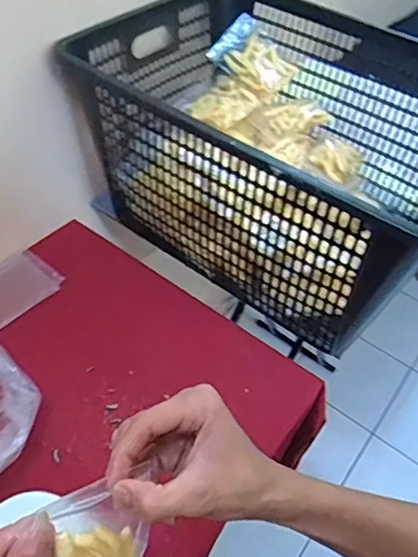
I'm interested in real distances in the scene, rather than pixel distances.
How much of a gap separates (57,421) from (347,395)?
1.264 m

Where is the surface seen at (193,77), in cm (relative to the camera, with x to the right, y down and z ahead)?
(-2.7, -36.4, 99.3)

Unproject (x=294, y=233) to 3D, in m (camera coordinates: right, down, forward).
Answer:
(0.100, -0.054, 0.654)

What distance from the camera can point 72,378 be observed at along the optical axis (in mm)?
761

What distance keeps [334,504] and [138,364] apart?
16.34 inches

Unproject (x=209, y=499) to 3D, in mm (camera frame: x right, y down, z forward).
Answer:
(0, 145, 381)

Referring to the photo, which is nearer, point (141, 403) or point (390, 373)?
point (141, 403)

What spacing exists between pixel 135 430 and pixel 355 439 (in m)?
1.489

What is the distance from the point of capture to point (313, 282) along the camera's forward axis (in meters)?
0.700

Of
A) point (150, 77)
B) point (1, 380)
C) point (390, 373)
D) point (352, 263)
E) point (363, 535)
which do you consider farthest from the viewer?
point (390, 373)

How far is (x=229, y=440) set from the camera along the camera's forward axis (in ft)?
1.313

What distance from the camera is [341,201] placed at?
1.848ft

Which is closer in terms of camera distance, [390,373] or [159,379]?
[159,379]

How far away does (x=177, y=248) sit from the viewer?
0.853 m

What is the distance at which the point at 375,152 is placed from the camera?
37.29 inches

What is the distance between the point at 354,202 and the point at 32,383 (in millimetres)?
445

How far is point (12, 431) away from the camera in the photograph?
26.23 inches

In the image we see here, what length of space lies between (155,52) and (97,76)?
238 mm

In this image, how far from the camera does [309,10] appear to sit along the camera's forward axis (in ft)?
2.936

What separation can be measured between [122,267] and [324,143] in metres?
0.388

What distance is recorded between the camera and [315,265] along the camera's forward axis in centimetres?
67.5

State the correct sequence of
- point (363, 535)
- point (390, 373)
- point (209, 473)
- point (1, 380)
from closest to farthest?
point (209, 473) → point (363, 535) → point (1, 380) → point (390, 373)

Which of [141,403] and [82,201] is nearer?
[141,403]
